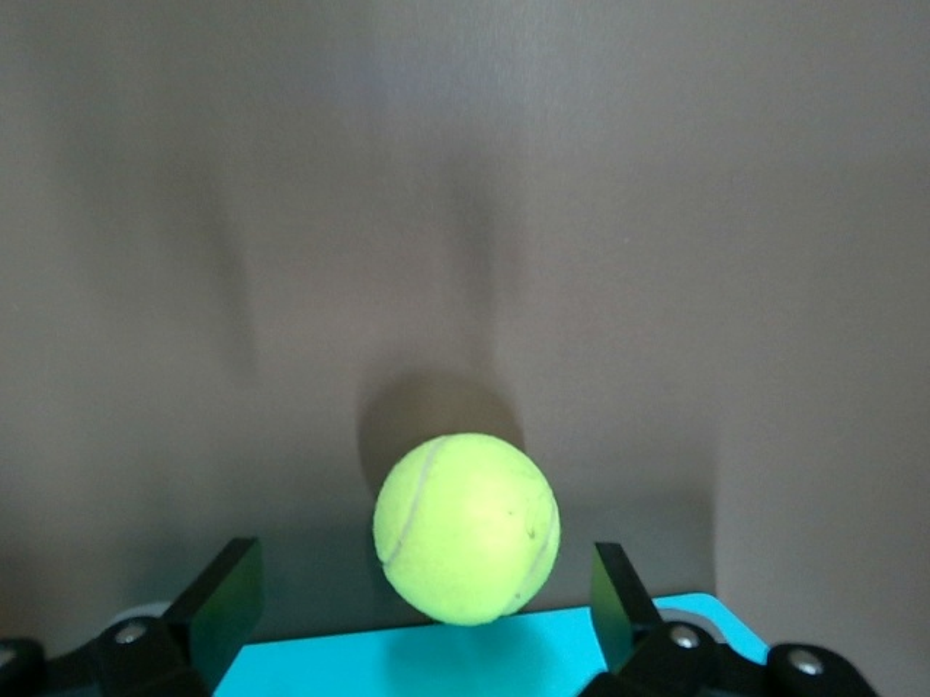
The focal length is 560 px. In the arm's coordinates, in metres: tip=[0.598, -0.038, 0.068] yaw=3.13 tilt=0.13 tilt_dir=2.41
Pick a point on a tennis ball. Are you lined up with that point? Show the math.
Tennis ball: pixel (467, 529)
Where the gripper would land: (429, 522)
Error right in the image ≈ 0.013 m
Error up in the image ≈ -0.001 m
Image right, in the arm's axes = (cos(yaw), sin(yaw)) = (cos(3.13), sin(3.13)) = (-1.000, 0.012)
Image up, in the arm's axes = (-sin(yaw), cos(yaw)) = (-0.012, -1.000)
Move = error right × image right + error up × image up = 0.013 × (-1.000, 0.012) + (-0.001) × (-0.012, -1.000) = (-0.013, 0.001) m
New position = tip + move = (0.598, -0.038) + (-0.013, 0.001) = (0.585, -0.037) m
Length of the move = √((-0.013)² + 0.001²) = 0.013 m
Lined up (within 0.02 m)? 0.013 < 0.02, so yes
